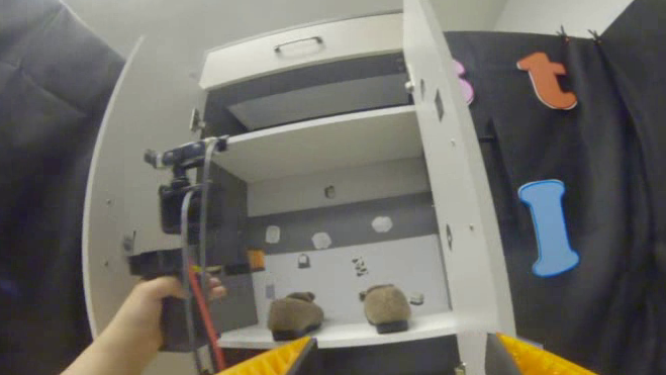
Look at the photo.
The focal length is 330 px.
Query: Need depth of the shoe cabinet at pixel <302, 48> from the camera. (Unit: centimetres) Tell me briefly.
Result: Estimated at 71.1cm.
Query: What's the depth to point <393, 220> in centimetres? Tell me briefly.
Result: Roughly 80.3cm.
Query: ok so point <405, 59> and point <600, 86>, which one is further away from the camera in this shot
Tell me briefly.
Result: Point <600, 86> is further away.
